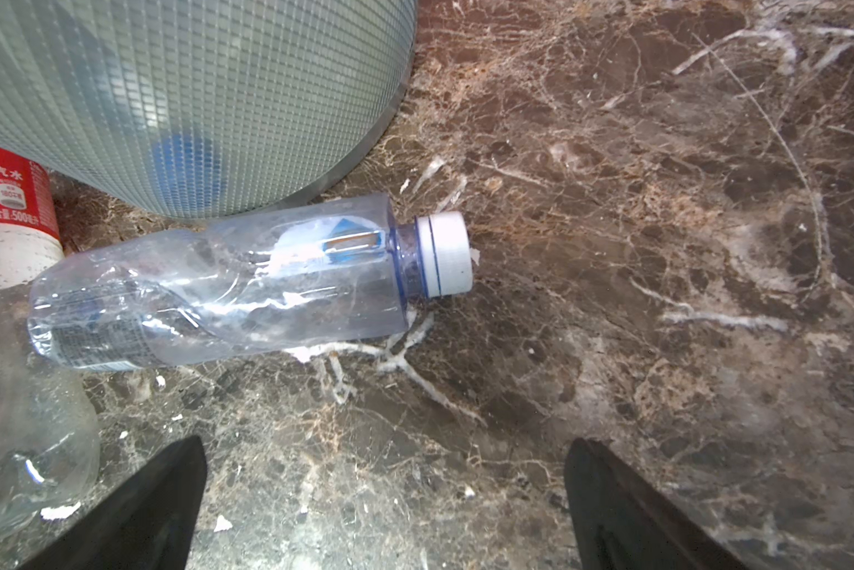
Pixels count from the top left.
(1) To make space for a caption beside the bottle located at x=310, y=275, away from the white cap located at x=440, y=229, should the image be padded on the left or right edge?
Solution: left
(2) If the bottle located at x=310, y=275 were laid flat and centered on top of the white cap located at x=440, y=229, would it overhang the edges?
Solution: yes
(3) Coming at the bottle located at x=310, y=275 from the same side as the white cap located at x=440, y=229: is that the left or right in the camera image?
Solution: right
